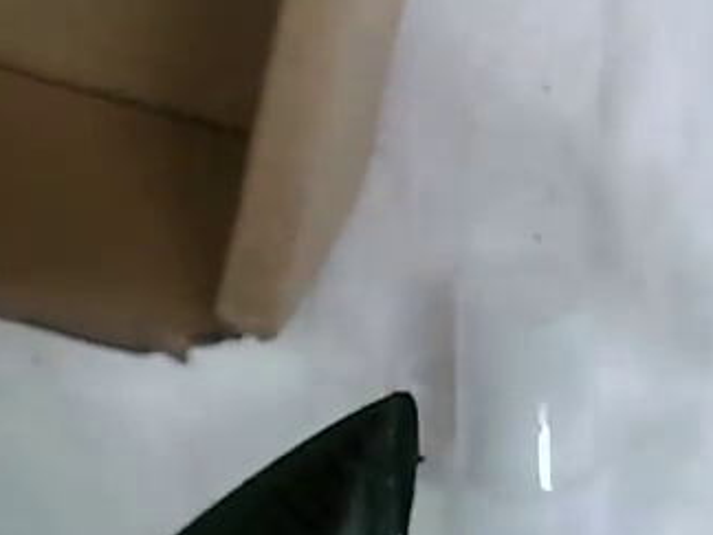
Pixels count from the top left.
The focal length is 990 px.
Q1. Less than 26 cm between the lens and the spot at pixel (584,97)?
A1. yes

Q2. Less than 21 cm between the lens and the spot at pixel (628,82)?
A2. yes

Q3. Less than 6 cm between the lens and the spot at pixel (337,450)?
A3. no

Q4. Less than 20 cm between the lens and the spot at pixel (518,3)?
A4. yes

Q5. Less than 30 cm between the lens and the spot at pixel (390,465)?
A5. yes

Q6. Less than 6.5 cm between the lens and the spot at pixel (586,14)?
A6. no

